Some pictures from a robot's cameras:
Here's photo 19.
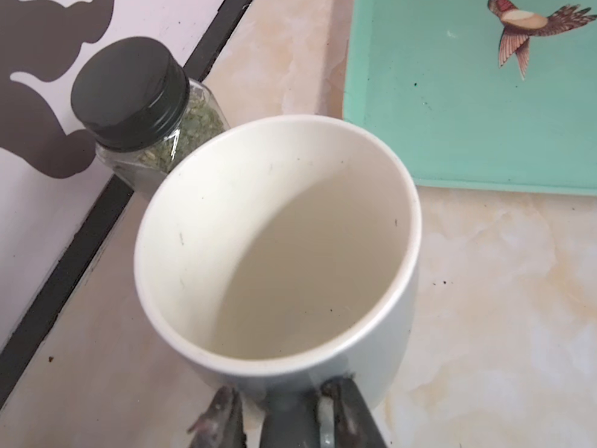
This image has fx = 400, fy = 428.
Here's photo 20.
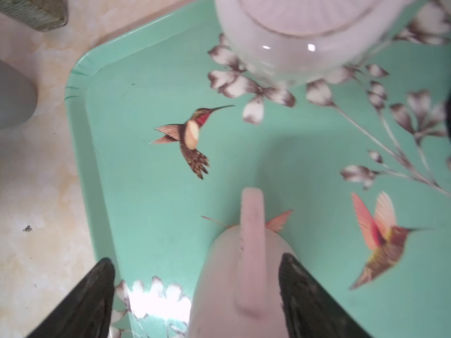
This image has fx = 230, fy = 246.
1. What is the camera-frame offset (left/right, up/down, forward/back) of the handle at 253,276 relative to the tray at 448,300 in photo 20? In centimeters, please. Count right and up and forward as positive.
(-15, 4, -4)
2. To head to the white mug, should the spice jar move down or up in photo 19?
down
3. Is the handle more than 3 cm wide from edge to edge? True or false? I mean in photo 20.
false
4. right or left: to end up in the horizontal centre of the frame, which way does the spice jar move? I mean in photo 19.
right
